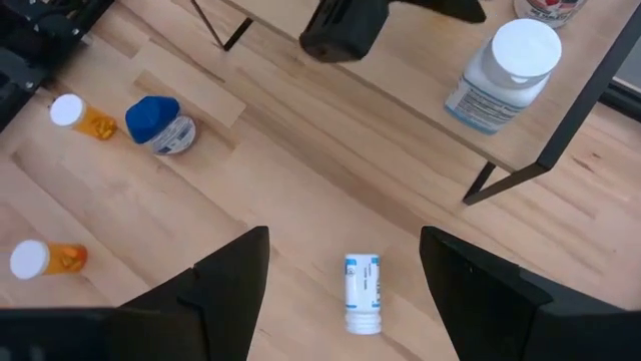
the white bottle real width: 4 centimetres.
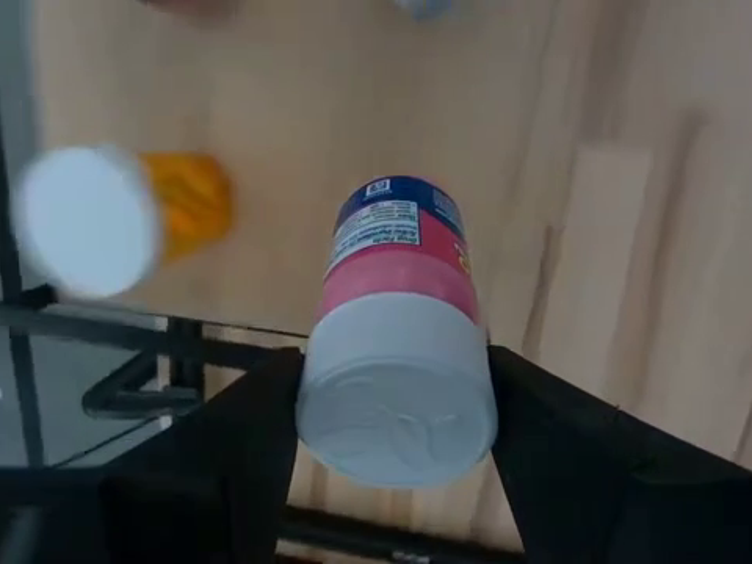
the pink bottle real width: 3 centimetres.
